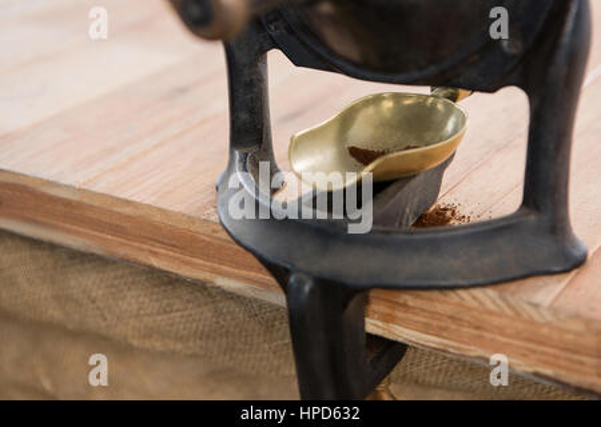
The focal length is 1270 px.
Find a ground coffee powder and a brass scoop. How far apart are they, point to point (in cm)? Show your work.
Ground coffee powder: at (441, 216), depth ≈ 70.0 cm
Brass scoop: at (382, 138), depth ≈ 68.6 cm
Offset across the image ≈ 5.4 cm
Depth offset = 70.0 − 68.6 = 1.4 cm
Straight-line distance = √(offset across the image² + depth offset²) = √(5.4² + 1.4²) = 5.6 cm
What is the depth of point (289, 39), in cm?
64.6
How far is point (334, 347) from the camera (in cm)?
63.0
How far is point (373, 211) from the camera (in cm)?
64.2
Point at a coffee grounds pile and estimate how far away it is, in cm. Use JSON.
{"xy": [370, 154], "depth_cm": 67.7}
